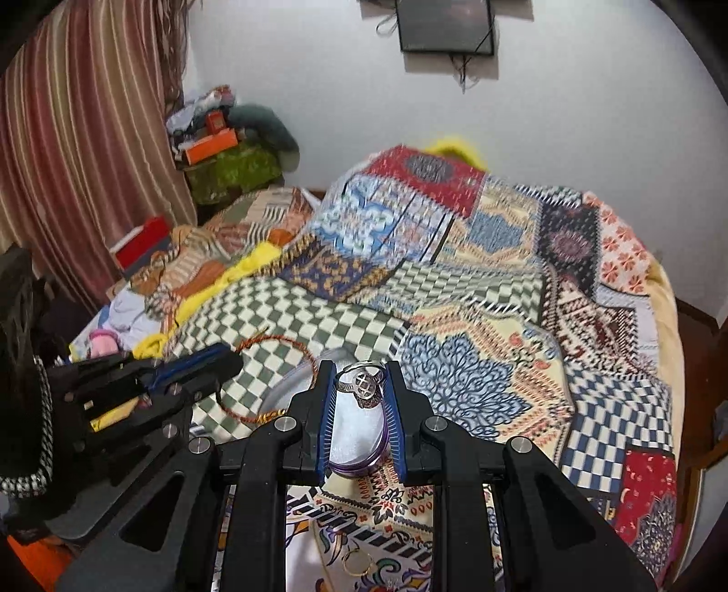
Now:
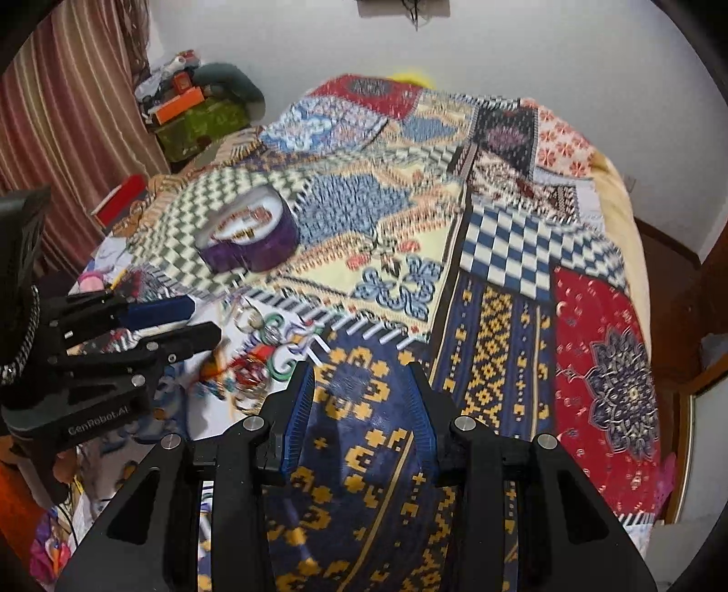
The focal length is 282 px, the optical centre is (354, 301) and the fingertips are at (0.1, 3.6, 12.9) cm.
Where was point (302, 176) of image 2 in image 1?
[385, 328]
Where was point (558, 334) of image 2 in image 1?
[618, 520]
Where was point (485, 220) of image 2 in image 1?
[587, 419]
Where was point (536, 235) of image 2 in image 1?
[619, 420]
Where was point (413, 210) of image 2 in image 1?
[527, 416]
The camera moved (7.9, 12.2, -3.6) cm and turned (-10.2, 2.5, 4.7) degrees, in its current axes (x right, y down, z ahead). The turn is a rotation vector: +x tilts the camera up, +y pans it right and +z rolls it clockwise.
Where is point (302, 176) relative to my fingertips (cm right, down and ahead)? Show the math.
Match in image 1: (385, 328)
Lens distortion: too large to triangulate
Depth ≈ 30.0 cm
Right of the camera ≈ -5.9 cm
Down from the camera ≈ -14.4 cm
From the fingertips = (right, down, depth) - fingertips = (-5.9, -14.4, 30.0) - (0.1, 3.6, 12.9) = (-6.0, -18.0, 17.1) cm
If I closed now, would that point be between the fingertips? no
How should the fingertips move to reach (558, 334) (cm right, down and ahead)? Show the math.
Match in image 1: (618, 520)
Lens distortion: too large to triangulate
Depth ≈ 16.8 cm
Right of the camera ≈ 15.2 cm
Down from the camera ≈ 2.4 cm
From the fingertips = (right, down, depth) - fingertips = (15.2, 2.4, 16.8) - (0.1, 3.6, 12.9) = (15.1, -1.2, 3.9) cm
If I closed now, would that point be between the fingertips? no
